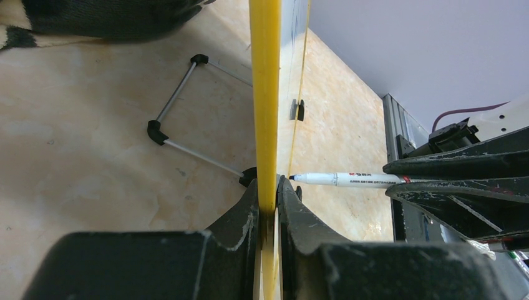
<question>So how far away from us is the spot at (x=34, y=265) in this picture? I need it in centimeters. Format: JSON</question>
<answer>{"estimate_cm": 15.8}</answer>
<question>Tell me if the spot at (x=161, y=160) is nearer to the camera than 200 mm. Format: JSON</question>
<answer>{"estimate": false}</answer>
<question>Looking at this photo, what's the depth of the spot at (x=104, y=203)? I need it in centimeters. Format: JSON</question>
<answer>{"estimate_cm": 19.8}</answer>
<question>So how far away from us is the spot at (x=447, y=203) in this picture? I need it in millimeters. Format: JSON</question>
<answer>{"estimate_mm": 177}</answer>
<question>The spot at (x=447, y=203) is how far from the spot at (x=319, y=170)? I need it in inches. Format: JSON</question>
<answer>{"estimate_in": 8.4}</answer>
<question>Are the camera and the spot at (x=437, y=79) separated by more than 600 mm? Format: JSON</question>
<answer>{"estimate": true}</answer>
